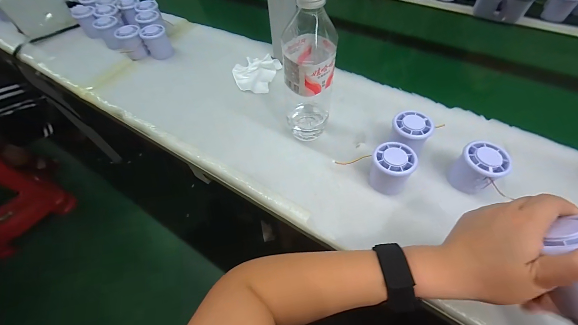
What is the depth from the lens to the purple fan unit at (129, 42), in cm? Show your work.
Opposite edges: (124, 25), (137, 60)
Actual span parallel to the image plane ≈ 8.8 cm
Span in the image = √((137 - 124)² + (60 - 25)²) = 37 px
Focal length ≈ 250 px
Depth = focal length · actual span / span in the image = 250 · 8.8 / 37 = 59.5 cm
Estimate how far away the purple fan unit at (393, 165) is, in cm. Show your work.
Opposite edges: (393, 141), (393, 195)
Actual span parallel to the image plane ≈ 7.6 cm
Span in the image = 195 - 141 = 54 px
Depth = focal length · actual span / span in the image = 250 · 7.6 / 54 = 35.2 cm
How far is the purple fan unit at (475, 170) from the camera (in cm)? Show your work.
Opposite edges: (449, 183), (504, 149)
Actual span parallel to the image plane ≈ 9.0 cm
Span in the image = √((504 - 449)² + (183 - 149)²) = 65 px
Depth = focal length · actual span / span in the image = 250 · 9.0 / 65 = 34.6 cm
